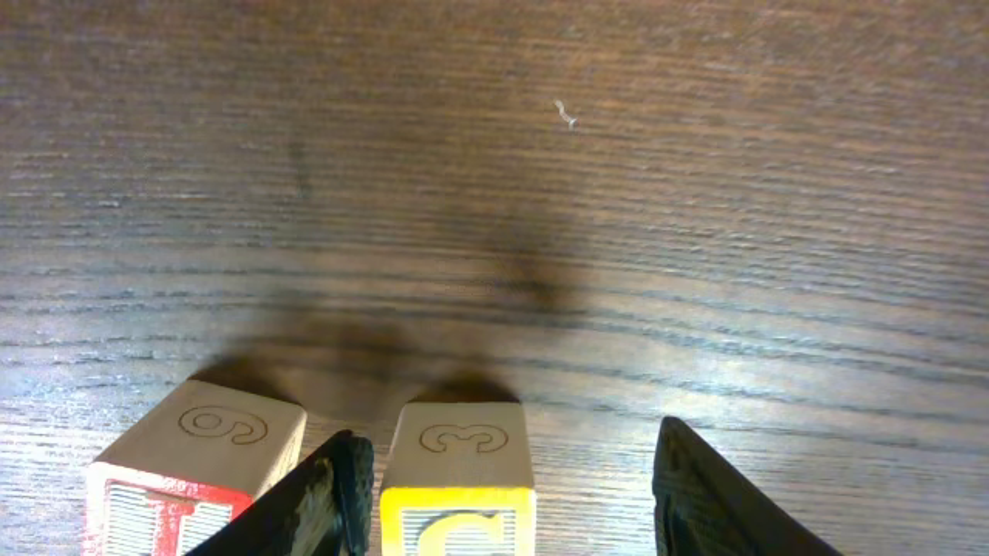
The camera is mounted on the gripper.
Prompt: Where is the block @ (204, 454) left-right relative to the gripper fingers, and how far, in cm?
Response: Something like 5.8 cm to the left.

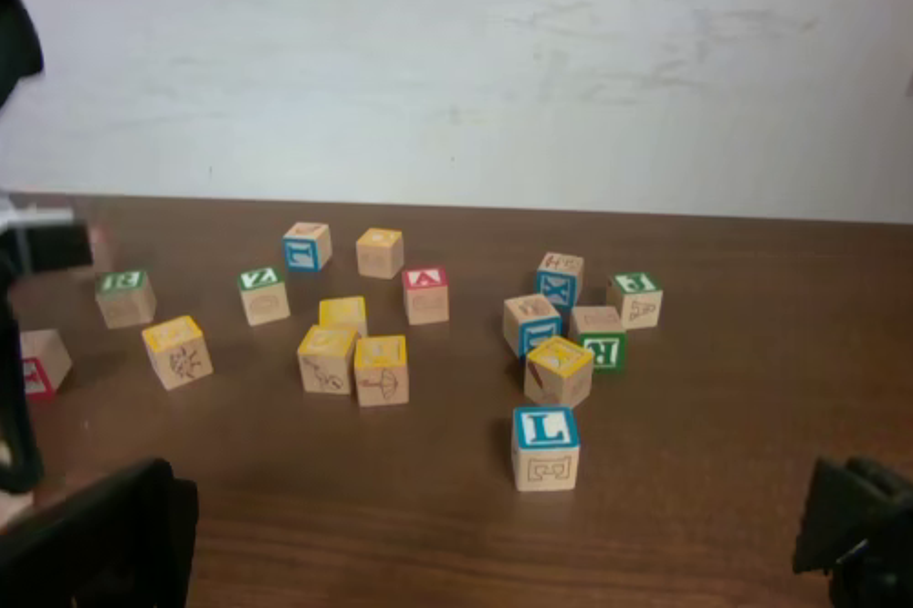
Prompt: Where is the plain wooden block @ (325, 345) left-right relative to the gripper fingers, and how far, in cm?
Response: Something like 9.0 cm to the left.

